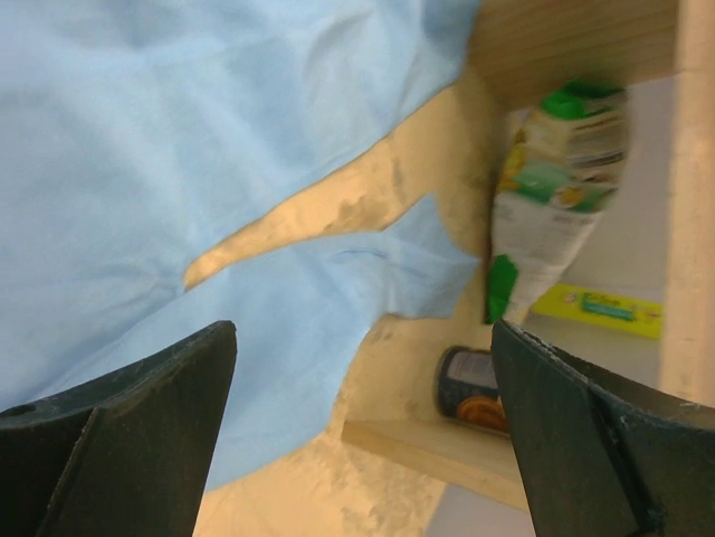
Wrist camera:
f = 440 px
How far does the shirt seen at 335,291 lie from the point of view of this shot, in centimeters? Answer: 26.5 centimeters
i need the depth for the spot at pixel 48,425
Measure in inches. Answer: 2.4 inches
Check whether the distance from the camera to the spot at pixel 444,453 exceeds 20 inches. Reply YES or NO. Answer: NO
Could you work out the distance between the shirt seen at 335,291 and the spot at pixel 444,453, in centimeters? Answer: 13.2 centimeters
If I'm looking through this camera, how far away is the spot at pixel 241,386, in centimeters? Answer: 23.1 centimeters
